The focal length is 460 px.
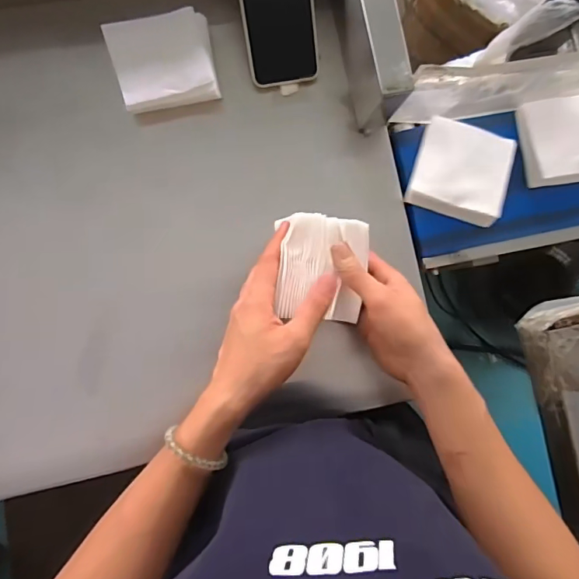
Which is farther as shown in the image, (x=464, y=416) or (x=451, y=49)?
(x=451, y=49)

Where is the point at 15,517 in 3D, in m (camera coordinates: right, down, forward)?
(-0.649, 0.534, 1.168)

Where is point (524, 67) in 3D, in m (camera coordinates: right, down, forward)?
(0.234, -0.222, 0.437)

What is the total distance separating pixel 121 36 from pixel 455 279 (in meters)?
0.975

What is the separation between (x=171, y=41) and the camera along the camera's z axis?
17.66 inches

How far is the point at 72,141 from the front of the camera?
18.86 inches

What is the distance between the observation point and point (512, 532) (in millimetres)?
364

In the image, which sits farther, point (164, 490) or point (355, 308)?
point (355, 308)

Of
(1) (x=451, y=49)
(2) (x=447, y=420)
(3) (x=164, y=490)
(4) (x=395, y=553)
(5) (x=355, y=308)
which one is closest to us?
(4) (x=395, y=553)

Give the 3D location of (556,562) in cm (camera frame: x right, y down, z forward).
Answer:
(19.7, 19.9, 35.7)

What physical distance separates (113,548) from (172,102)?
1.282 ft

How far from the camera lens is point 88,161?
48.4 centimetres

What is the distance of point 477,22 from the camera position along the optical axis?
0.771 m

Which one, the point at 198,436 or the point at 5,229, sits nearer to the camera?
the point at 198,436

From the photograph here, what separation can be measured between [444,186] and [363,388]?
26.3 cm

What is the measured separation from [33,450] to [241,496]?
0.930 ft

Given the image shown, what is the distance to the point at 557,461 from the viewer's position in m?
0.463

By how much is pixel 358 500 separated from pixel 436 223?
31.7 centimetres

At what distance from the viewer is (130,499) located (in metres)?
0.360

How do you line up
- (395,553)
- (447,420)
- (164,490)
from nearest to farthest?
(395,553) < (164,490) < (447,420)

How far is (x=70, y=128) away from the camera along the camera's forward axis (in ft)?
1.574

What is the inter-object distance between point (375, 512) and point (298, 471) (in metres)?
0.061

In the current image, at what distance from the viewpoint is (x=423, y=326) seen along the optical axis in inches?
15.35
